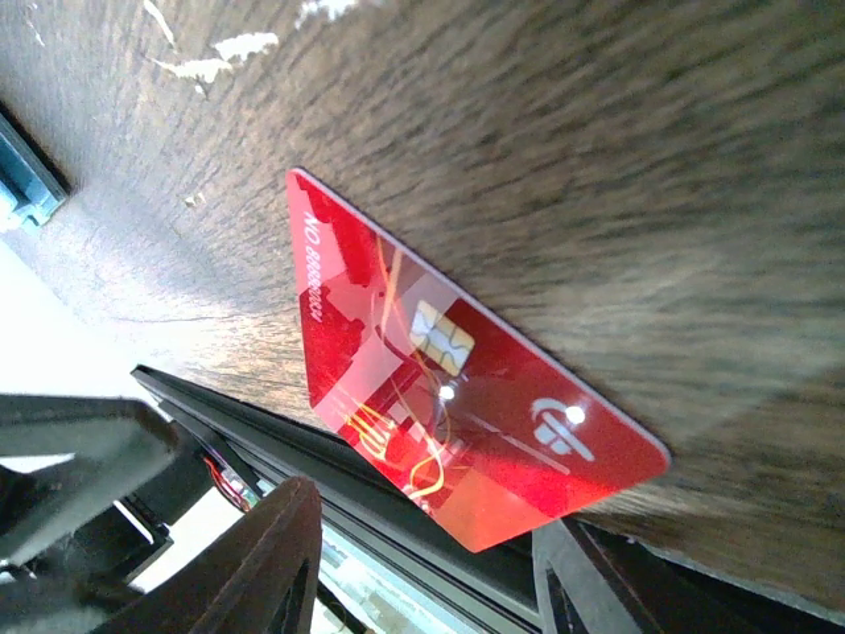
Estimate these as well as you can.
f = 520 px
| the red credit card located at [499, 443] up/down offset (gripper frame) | Up 25 millimetres. |
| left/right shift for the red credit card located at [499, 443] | Right 10 millimetres. |
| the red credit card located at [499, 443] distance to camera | 72 millimetres. |
